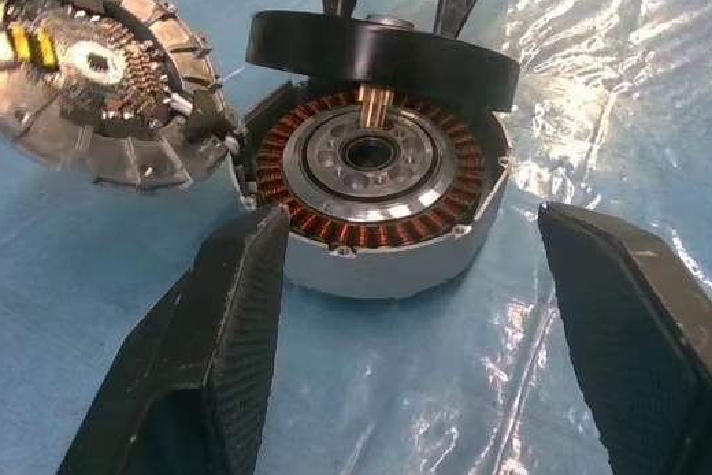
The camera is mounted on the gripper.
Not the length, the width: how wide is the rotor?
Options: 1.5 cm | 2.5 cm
1.5 cm
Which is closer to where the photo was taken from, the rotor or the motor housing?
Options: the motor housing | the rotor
the rotor
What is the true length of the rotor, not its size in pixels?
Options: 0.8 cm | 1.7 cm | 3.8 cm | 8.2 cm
8.2 cm
